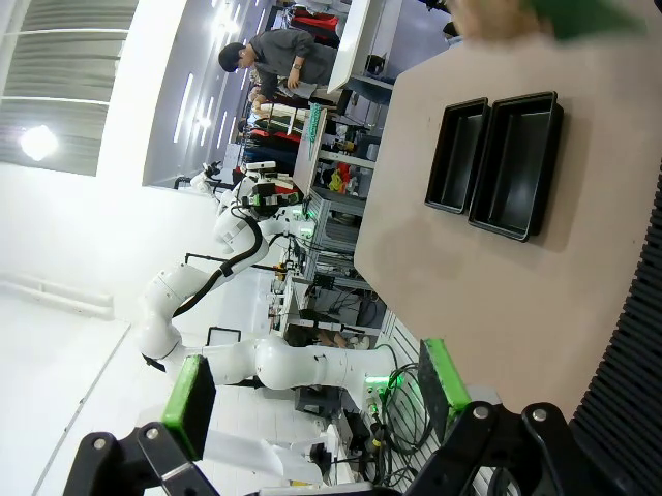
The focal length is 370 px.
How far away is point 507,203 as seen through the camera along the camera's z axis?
48.4 cm

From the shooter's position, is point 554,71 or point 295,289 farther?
point 295,289

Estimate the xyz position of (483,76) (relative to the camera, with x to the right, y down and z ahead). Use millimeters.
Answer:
(269, -317, 574)

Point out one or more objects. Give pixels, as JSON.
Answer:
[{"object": "green bcb", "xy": [579, 16]}]

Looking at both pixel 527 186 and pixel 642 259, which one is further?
pixel 527 186

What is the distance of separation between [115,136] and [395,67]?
3.111 m

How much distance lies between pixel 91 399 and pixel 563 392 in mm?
3655

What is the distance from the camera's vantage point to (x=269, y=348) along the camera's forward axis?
946 mm

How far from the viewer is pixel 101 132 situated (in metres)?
3.403

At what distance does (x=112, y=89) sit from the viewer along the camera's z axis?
324.5 cm

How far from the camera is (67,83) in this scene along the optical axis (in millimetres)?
3043

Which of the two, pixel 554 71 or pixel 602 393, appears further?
pixel 554 71

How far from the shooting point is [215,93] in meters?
5.668

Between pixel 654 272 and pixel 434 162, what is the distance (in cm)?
47.3

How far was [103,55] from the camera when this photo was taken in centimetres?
307.2

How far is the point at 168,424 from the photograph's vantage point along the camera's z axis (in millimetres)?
102

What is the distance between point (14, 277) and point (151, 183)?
7.401ft

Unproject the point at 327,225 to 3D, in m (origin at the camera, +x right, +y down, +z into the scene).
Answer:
(-0.032, -0.230, 2.827)
